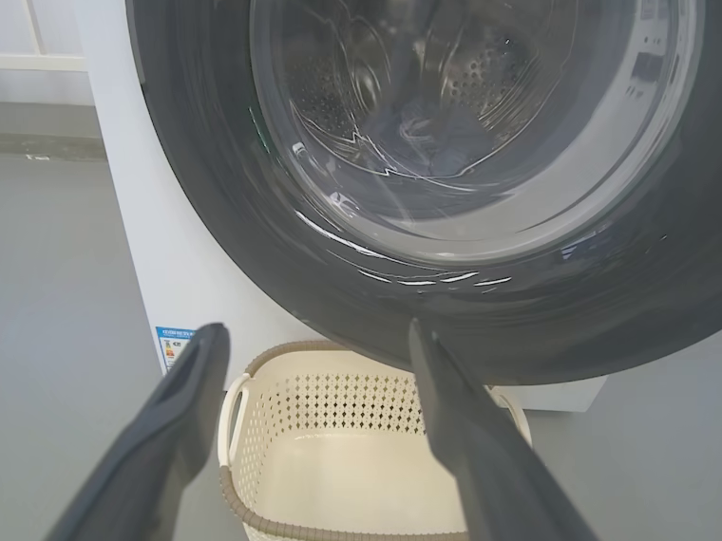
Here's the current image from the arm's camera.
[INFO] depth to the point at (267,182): 41.7 cm.
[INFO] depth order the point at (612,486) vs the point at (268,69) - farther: The point at (612,486).
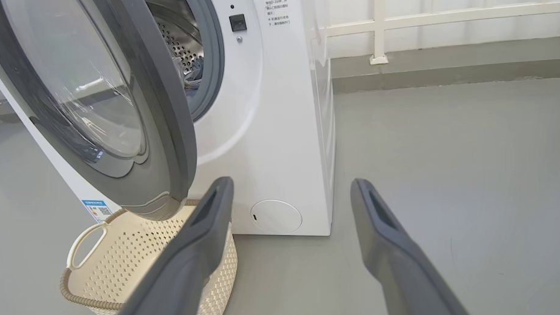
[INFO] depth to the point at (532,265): 51.5 cm.
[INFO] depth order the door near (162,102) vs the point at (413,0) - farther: The point at (413,0).
